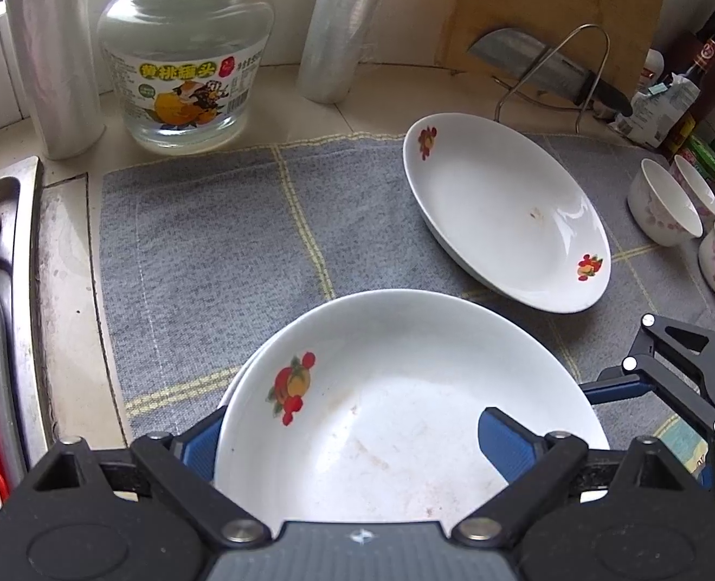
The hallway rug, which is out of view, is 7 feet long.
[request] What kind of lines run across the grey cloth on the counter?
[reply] Yellow stripes run across the grey cloth.
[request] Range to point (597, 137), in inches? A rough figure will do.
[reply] 18 inches
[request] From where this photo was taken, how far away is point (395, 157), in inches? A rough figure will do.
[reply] 11 inches
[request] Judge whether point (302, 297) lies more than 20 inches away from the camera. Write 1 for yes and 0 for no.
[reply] 0
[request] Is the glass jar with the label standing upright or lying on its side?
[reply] The glass jar is standing upright.
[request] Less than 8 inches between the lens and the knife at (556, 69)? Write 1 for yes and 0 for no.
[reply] 0
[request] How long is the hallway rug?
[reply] The hallway rug is 7 feet long.
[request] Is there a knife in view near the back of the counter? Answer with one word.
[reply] Yes
